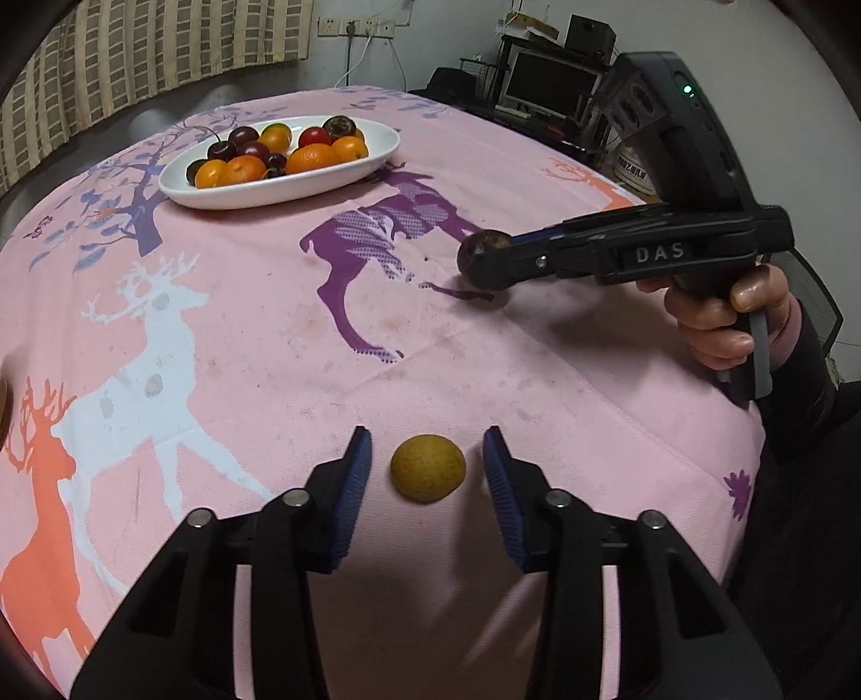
ok so the pink tablecloth at (x=538, y=377) and the small yellow fruit at (x=427, y=467), which one is further away from the camera in this shot pink tablecloth
From this photo, how wide is the small yellow fruit at (x=427, y=467) (millimetres)? No need to be exact. Just the number. 28
Work out how far the small yellow fruit at (x=427, y=467) is from the pink tablecloth at (x=538, y=377). Give it in millimetres. No need to be exact. Just the number. 83
